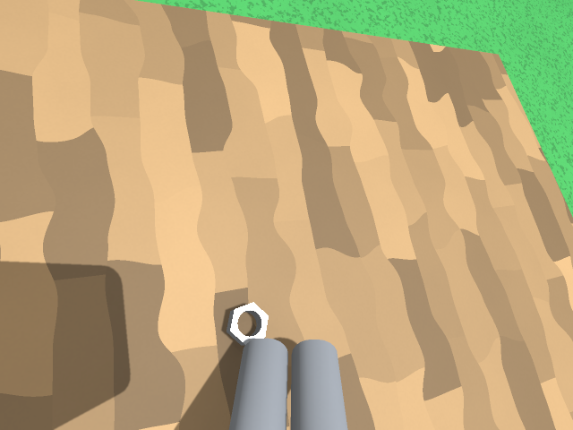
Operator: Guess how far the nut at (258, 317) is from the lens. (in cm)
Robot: approximately 9.9 centimetres
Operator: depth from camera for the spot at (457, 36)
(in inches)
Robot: approximately 7.6 inches
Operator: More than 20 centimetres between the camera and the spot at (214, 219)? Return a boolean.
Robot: false
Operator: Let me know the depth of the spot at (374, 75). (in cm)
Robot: approximately 15.6 centimetres
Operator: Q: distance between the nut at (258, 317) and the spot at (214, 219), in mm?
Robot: approximately 31 millimetres
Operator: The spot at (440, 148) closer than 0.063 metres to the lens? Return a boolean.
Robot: false
